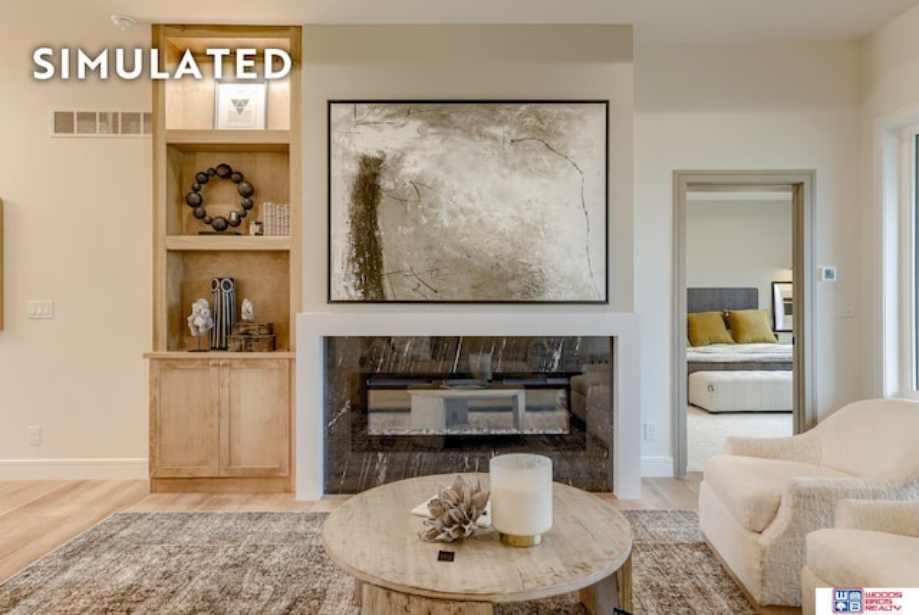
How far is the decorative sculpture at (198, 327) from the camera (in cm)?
387.1
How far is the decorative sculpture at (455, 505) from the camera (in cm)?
189.1
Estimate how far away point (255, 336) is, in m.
3.854
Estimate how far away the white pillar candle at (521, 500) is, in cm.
181.9
